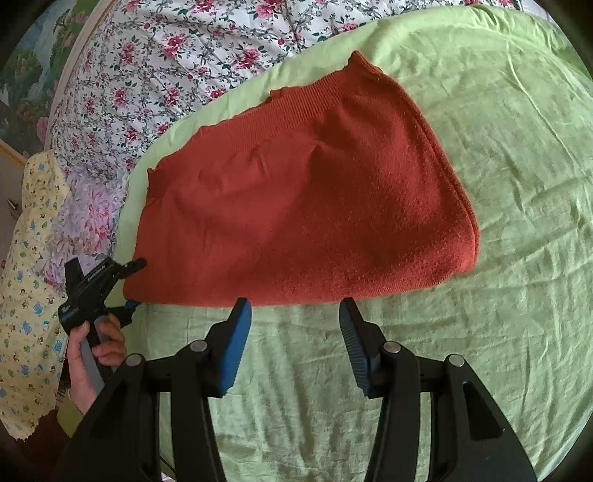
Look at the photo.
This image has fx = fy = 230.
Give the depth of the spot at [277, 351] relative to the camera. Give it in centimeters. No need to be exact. Maybe 19cm.
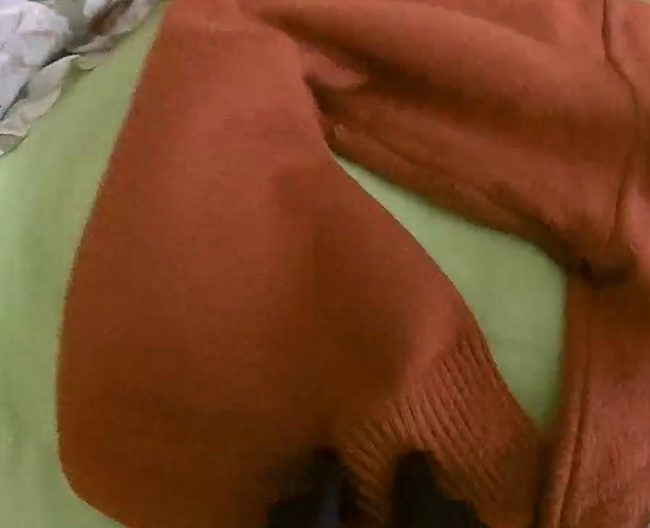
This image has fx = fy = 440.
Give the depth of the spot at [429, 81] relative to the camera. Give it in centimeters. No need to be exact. Maybe 15cm.
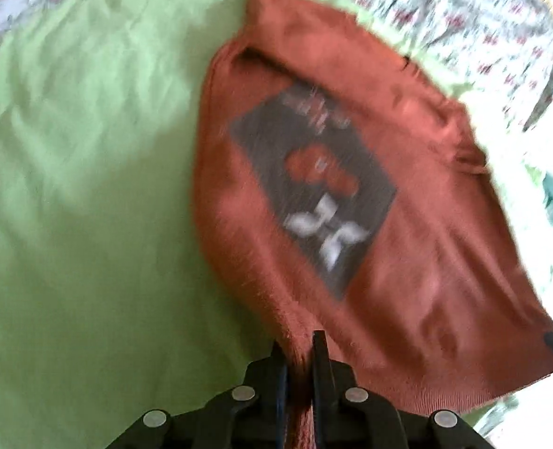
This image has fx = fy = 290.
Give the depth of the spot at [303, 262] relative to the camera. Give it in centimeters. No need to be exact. Maybe 18cm.
